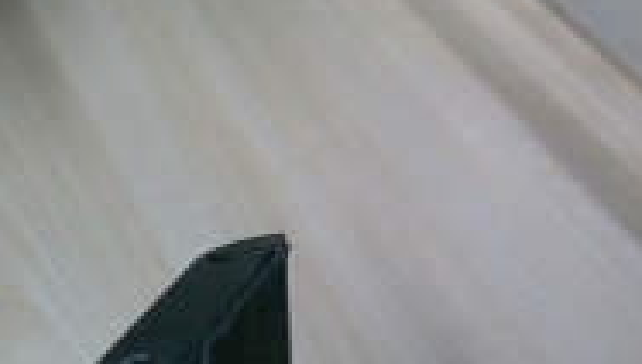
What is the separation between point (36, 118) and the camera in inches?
8.79

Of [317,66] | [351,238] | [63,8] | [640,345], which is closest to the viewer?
[640,345]

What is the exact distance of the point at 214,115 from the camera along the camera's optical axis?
0.21 m

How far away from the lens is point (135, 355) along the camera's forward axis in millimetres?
73

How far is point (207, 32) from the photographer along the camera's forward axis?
22.9 cm

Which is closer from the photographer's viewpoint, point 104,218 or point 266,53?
point 104,218

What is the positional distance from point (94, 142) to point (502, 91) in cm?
11.0

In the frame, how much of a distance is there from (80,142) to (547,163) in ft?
0.41

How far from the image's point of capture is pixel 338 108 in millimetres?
202

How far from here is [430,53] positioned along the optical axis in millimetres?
207

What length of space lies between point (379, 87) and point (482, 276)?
64 mm

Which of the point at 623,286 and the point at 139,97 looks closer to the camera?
the point at 623,286

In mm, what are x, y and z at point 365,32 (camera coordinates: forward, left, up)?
(216, -14, 42)

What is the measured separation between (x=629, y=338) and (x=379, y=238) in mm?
62

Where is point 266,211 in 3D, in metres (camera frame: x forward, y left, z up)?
(0.189, 0.013, -0.007)

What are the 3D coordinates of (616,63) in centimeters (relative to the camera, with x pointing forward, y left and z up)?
(19.1, -7.9, 3.2)

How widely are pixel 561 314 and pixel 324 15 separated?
11.4cm

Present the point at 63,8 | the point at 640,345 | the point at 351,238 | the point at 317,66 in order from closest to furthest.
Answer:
the point at 640,345 < the point at 351,238 < the point at 317,66 < the point at 63,8

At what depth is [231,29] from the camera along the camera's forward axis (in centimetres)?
22.8

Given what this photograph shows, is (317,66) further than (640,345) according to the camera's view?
Yes

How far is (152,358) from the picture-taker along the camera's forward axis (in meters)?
0.07

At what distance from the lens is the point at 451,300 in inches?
6.46

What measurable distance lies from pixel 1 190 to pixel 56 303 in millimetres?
41
